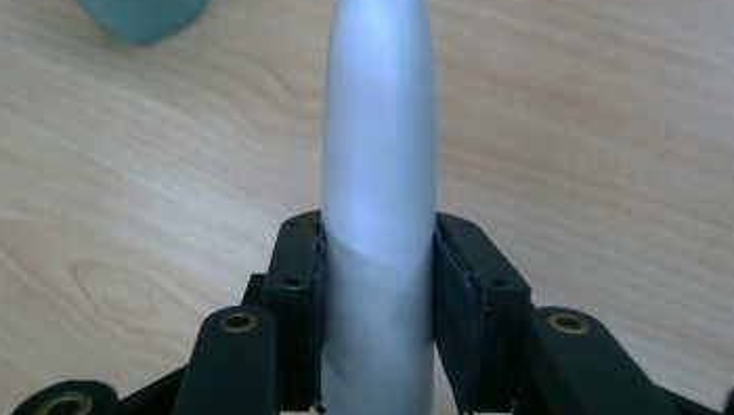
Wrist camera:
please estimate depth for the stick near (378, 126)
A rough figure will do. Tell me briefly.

Maybe 9 cm.

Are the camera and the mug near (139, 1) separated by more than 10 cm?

Yes.

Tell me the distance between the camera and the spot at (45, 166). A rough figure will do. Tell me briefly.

Roughly 21 cm from the viewpoint.

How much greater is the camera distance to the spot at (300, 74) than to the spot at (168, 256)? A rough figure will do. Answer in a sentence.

The spot at (300, 74) is farther by 4 cm.

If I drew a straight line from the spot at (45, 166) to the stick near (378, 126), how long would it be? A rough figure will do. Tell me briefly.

roughly 20 cm

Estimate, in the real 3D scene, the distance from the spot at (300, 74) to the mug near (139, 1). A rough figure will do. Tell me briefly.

approx 9 cm

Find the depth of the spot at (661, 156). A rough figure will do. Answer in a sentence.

The depth is 20 cm.

